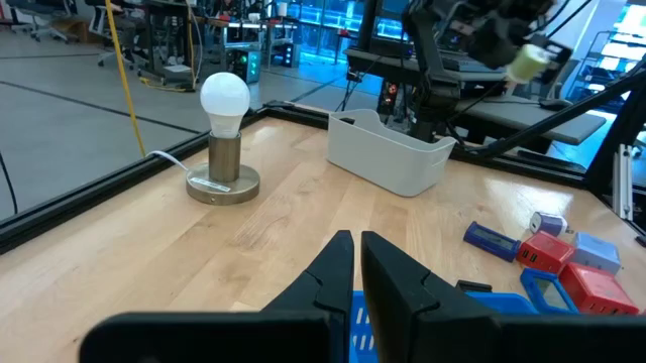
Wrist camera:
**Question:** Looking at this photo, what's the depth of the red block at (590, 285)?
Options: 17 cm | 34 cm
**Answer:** 34 cm

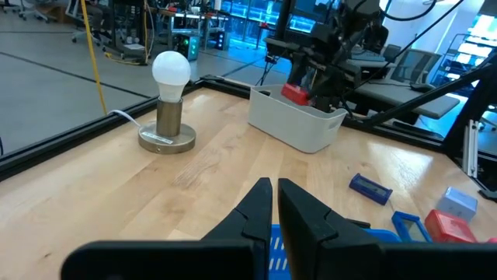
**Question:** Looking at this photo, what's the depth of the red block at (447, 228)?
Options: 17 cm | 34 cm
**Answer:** 34 cm

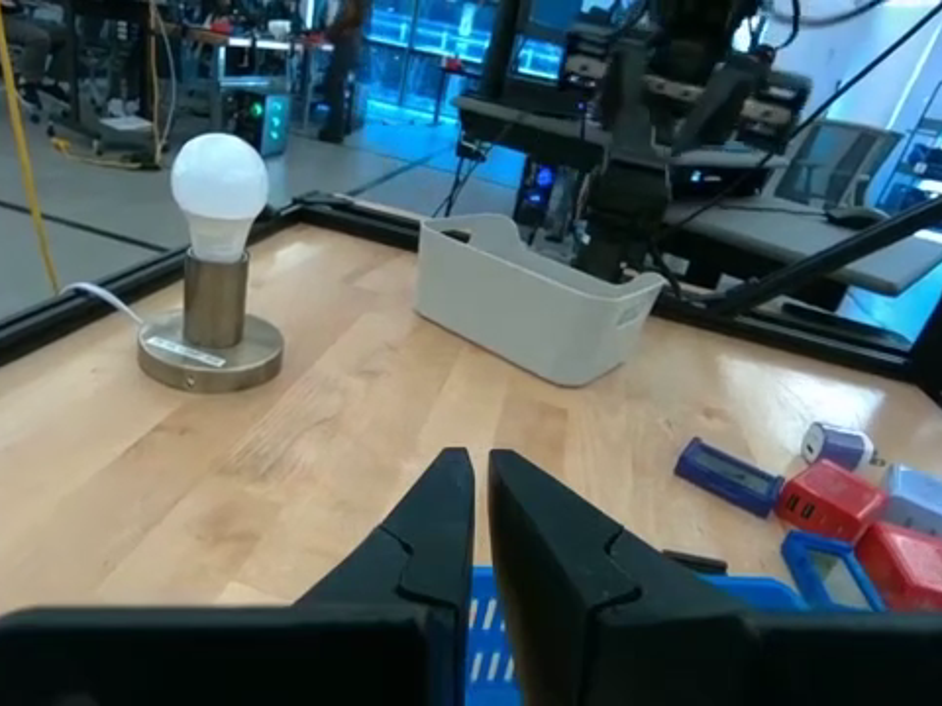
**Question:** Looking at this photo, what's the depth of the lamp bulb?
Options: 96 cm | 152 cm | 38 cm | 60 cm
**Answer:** 38 cm

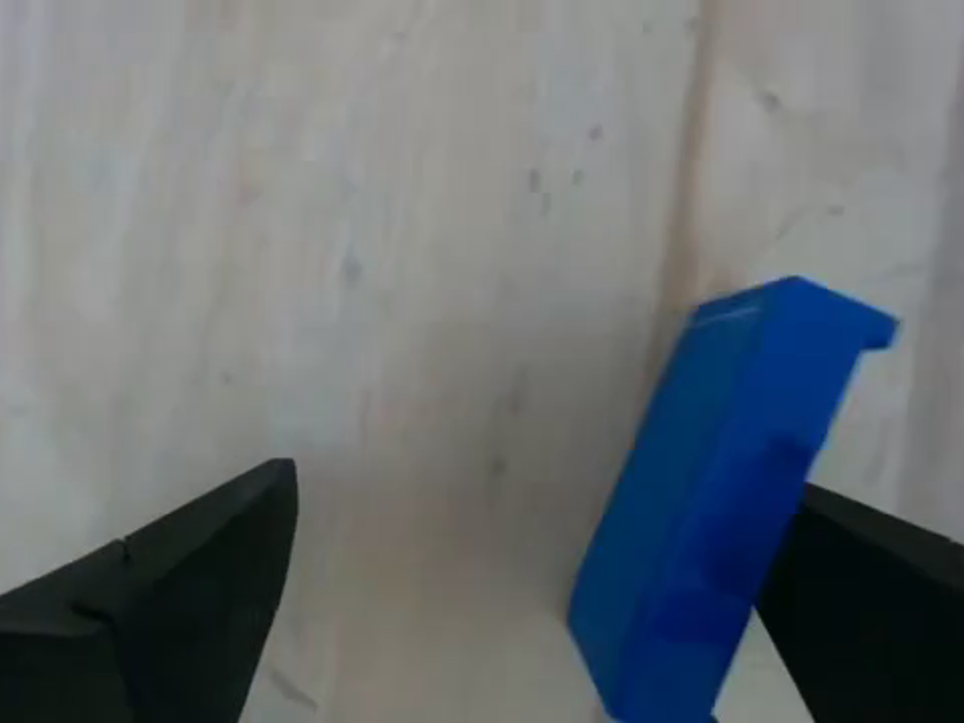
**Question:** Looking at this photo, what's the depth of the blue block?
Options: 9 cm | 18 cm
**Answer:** 9 cm

